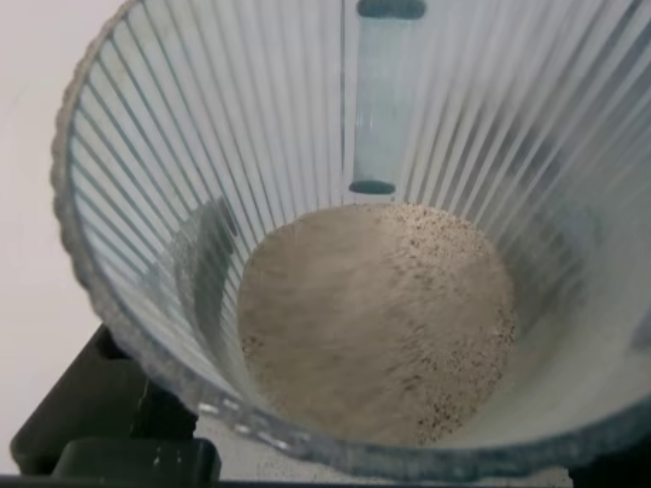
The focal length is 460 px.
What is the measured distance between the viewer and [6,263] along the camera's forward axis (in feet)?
1.150

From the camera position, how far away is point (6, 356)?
0.455 metres

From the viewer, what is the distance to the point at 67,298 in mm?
393

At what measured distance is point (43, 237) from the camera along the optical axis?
0.333 m

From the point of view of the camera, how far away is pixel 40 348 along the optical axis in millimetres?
448

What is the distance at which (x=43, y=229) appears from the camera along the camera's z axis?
327 mm

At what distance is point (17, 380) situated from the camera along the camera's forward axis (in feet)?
1.622

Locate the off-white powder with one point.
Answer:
[375,319]

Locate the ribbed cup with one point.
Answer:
[193, 142]
